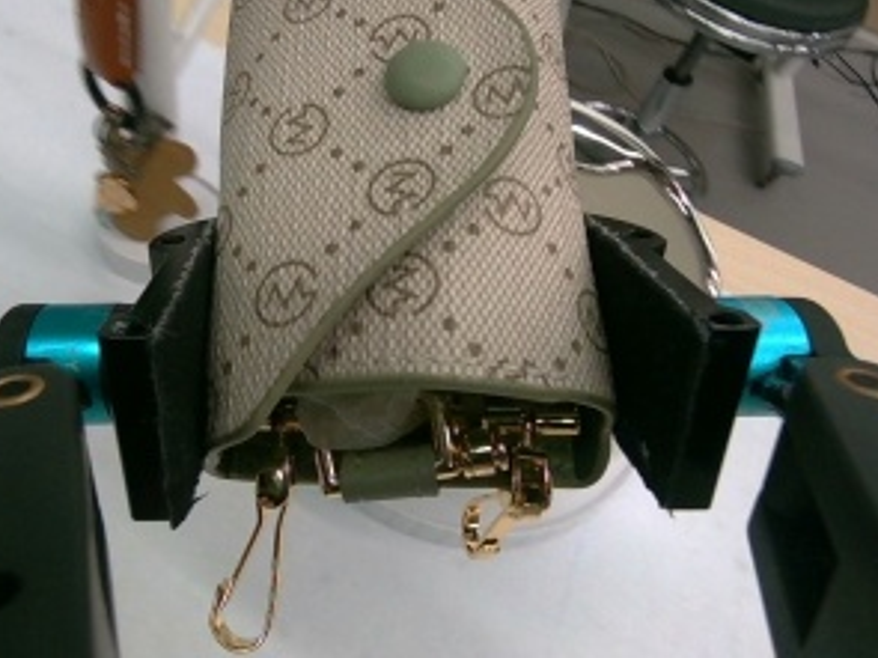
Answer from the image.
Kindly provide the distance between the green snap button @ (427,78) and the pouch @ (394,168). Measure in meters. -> 0.014 meters
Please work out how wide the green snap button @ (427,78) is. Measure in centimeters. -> 1.1 centimeters
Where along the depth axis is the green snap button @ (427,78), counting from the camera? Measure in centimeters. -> 9.2 centimeters
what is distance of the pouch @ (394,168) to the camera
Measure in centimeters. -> 9.2 centimeters
